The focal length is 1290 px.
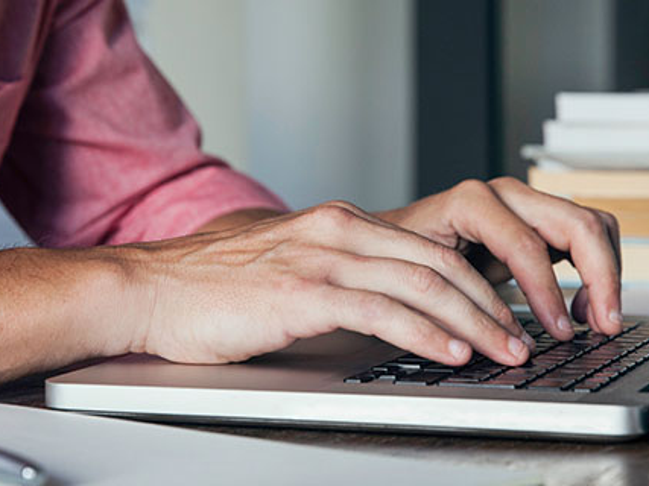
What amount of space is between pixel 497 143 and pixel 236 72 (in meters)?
0.93

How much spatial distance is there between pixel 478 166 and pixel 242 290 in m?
1.97

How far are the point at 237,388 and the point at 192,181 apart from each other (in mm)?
767

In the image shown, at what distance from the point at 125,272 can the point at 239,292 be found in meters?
0.08

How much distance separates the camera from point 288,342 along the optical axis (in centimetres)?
68

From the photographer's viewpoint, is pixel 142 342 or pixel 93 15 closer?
pixel 142 342

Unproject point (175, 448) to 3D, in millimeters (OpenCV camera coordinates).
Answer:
(-57, 79, 495)

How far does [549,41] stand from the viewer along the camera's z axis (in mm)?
2748

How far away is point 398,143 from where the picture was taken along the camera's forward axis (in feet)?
10.6

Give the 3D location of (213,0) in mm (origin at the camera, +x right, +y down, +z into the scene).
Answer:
(-280, -612, 3259)

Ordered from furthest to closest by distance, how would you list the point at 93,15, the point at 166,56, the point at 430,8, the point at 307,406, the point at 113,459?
the point at 166,56 → the point at 430,8 → the point at 93,15 → the point at 307,406 → the point at 113,459

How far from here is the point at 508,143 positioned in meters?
2.63

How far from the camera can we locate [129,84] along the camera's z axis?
1.37 metres

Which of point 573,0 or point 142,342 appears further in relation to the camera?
point 573,0

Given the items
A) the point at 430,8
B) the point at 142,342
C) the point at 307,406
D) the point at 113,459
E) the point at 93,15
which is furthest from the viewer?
the point at 430,8

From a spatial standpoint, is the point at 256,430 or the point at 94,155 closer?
the point at 256,430

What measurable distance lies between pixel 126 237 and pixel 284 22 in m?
1.93

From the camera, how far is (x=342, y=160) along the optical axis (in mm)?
3240

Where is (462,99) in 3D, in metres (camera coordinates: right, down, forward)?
(0.28, -0.29, 2.59)

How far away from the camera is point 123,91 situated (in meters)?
1.37

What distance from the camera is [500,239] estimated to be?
2.63 feet

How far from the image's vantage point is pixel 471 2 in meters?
2.56

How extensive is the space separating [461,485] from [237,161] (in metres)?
2.94
